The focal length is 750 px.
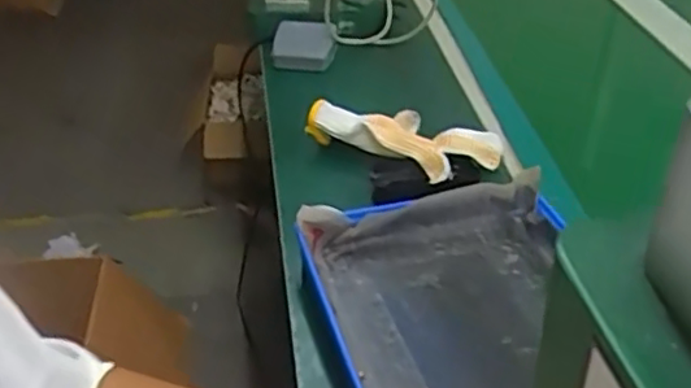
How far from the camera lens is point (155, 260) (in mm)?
1994

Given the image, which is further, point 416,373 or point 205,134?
point 205,134

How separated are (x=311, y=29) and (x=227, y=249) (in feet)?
3.326

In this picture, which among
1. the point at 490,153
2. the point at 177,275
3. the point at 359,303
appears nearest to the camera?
the point at 359,303

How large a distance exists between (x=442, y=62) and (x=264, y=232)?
0.706m

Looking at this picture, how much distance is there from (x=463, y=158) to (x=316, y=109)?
166mm

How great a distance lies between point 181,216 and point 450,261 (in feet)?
4.601

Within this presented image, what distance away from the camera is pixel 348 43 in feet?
3.470

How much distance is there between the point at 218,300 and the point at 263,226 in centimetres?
22.2

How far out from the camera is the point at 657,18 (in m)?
1.194

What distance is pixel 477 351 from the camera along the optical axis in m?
0.582

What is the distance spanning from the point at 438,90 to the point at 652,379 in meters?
0.889

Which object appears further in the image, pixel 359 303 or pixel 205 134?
pixel 205 134

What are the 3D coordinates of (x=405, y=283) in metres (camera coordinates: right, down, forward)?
(0.052, 0.077, 0.639)

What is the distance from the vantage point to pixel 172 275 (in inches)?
77.53

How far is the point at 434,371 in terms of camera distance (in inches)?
22.00

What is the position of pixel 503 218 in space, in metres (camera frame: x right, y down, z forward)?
(0.150, 0.023, 0.705)

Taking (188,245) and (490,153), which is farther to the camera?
(188,245)

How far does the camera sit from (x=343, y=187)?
30.26 inches

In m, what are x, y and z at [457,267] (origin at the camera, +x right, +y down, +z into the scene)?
(0.100, 0.066, 0.659)

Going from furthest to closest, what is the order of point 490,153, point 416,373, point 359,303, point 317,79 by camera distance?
point 317,79, point 490,153, point 359,303, point 416,373

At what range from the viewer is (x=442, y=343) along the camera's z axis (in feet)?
1.934

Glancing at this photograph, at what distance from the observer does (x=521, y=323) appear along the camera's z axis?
60.0 cm
